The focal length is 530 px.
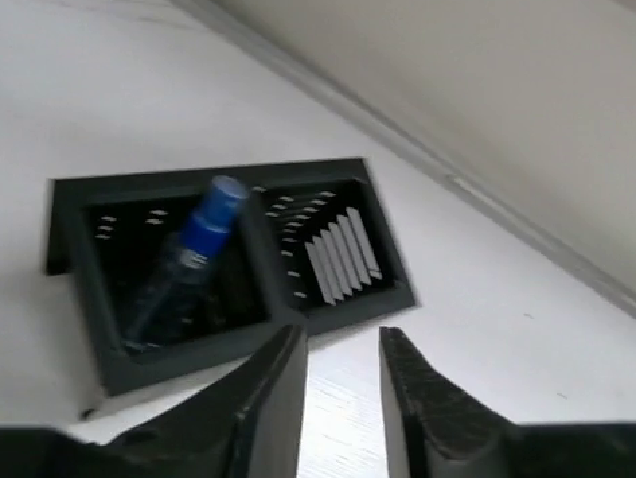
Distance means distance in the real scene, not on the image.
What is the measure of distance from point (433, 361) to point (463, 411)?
417 mm

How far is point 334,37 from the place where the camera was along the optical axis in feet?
1.717

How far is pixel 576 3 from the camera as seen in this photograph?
0.414 metres

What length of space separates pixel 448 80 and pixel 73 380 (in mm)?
414

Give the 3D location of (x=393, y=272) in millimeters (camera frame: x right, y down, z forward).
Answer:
(48, 21, 332)

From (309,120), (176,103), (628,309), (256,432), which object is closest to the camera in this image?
(256,432)

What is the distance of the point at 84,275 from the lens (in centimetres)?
24.8

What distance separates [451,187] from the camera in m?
0.586

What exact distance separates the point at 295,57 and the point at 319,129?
0.291ft

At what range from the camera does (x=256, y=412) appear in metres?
0.090

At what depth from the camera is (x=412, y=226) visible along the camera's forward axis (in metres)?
0.532

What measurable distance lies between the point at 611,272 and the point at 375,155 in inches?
14.81

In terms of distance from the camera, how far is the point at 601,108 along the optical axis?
0.480m

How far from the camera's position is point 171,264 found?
0.293 meters

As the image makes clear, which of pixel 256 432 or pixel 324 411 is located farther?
pixel 324 411

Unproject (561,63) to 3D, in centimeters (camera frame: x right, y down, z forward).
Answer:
(21.6, -15.5, 46.0)

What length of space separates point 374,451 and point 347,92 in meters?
0.361

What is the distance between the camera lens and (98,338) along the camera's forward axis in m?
0.239

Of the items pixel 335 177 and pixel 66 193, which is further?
pixel 335 177

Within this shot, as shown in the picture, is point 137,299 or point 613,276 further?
point 613,276

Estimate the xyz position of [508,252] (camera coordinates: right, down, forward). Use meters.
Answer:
(0.219, 0.015, 0.589)

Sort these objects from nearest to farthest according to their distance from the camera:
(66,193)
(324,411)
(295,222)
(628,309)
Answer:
(66,193), (295,222), (324,411), (628,309)

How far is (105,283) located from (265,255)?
8.2 cm
